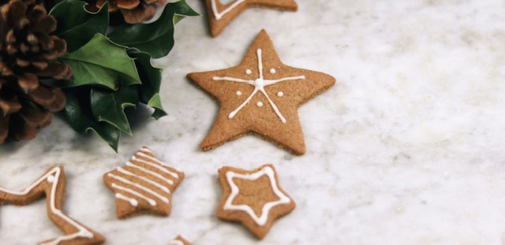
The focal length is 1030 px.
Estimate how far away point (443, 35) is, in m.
0.75
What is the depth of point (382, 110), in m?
0.70
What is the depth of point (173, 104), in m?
0.70
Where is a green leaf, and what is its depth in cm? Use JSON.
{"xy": [101, 64], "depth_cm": 64.9}
